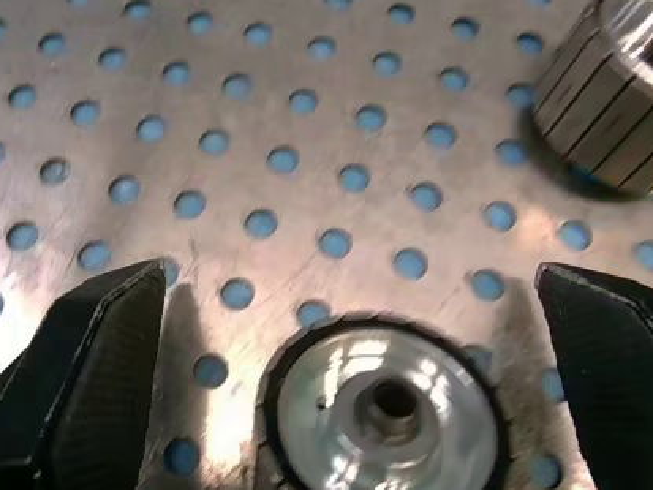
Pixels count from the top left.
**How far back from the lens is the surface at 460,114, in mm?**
148 millimetres.

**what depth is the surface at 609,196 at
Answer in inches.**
5.5 inches.

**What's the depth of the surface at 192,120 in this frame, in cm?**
13.9 centimetres.

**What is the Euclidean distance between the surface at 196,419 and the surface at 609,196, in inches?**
3.9 inches.

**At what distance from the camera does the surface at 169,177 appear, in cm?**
13.2 centimetres.

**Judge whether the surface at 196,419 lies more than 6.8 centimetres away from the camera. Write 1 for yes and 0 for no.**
1

